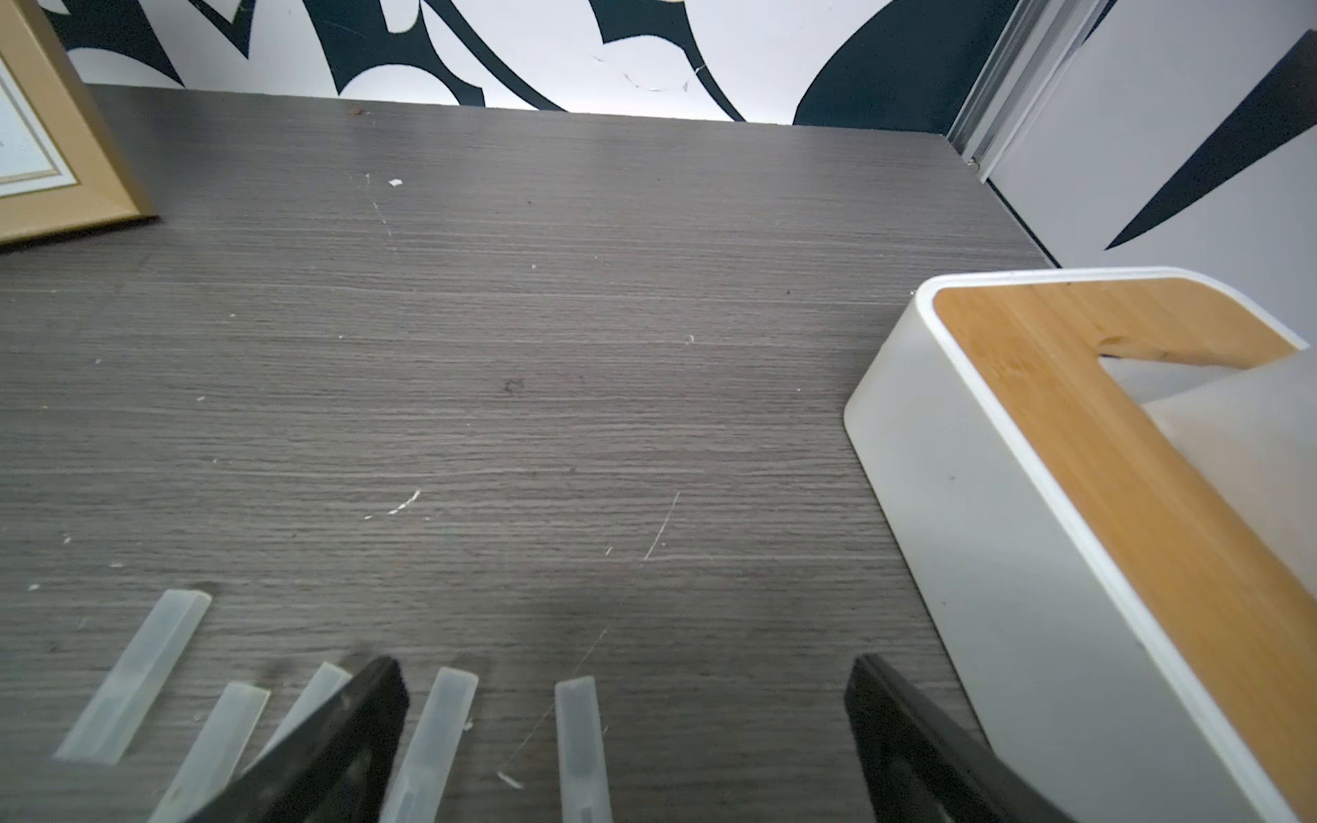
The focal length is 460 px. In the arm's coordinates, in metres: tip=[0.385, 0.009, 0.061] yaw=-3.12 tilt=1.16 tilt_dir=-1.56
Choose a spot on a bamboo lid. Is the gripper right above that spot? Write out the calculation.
Bamboo lid: pixel (1098, 464)
Going straight down, the gripper lands at: (634, 720)
Gap right in the image ≈ 0.120 m
Gap up in the image ≈ 0.046 m
Image right, in the arm's axes = (cos(yaw), sin(yaw)) = (cos(-3.12), sin(-3.12)) = (-1.000, -0.022)
Image up, in the arm's axes = (-sin(yaw), cos(yaw)) = (0.022, -1.000)
Move = gap right × image right + gap up × image up = 0.120 × (-1.000, -0.022) + 0.046 × (0.022, -1.000) = (-0.119, -0.049) m
Target = tip + move = (0.385, 0.009) + (-0.119, -0.049) = (0.266, -0.040) m
Distance to move = √((-0.119)² + (-0.049)²) = 0.129 m
Lined up (within 0.02 m)? 0.129 ≥ 0.02, so no
